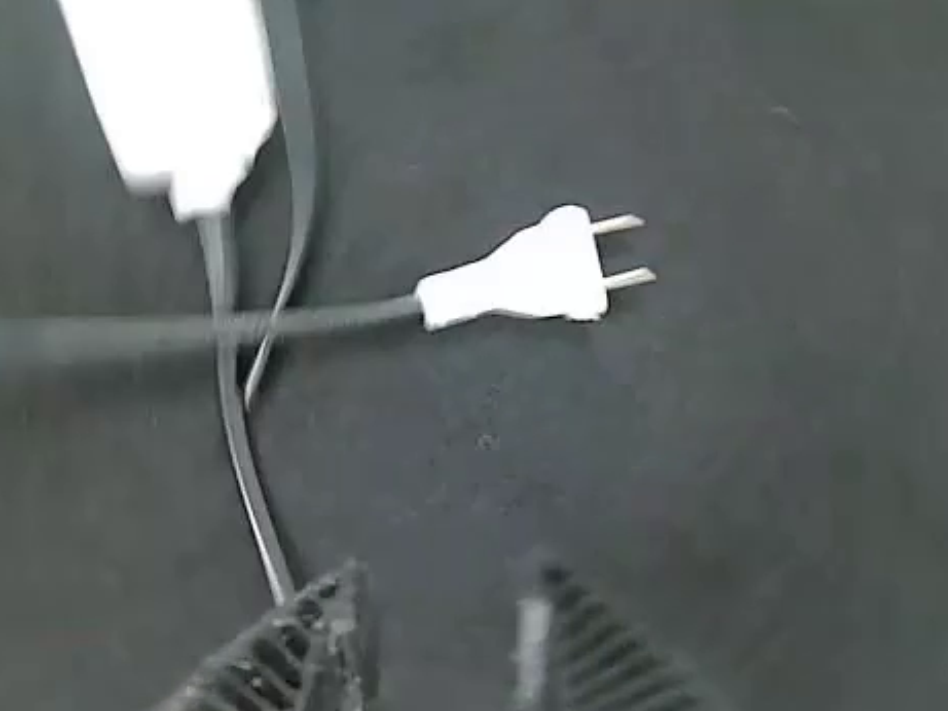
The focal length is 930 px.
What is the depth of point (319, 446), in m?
0.210
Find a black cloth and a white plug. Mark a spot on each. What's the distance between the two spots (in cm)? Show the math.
Black cloth: pixel (829, 457), depth ~ 24.0 cm
White plug: pixel (545, 272), depth ~ 21.9 cm
Gap across the image ~ 8.6 cm
Depth gap = 24.0 - 21.9 = 2.1 cm
Straight-line distance = sqrt(gap across the image**2 + depth gap**2) = sqrt(8.6**2 + 2.1**2) = 8.9 cm
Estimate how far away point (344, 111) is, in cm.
20.7
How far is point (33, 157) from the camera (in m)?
0.194
